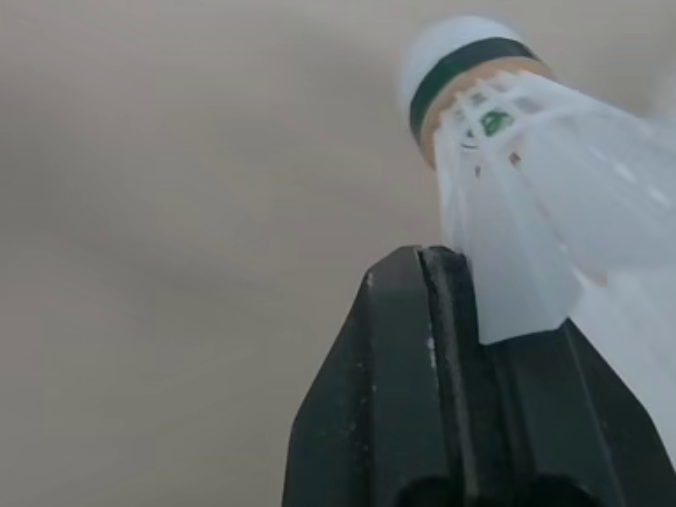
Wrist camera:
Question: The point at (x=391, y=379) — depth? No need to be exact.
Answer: I'd say 6 cm.

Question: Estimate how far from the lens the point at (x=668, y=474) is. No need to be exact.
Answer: Maybe 6 cm.

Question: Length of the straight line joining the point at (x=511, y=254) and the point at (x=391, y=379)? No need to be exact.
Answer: Roughly 2 cm.

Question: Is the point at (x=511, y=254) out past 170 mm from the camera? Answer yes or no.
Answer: no

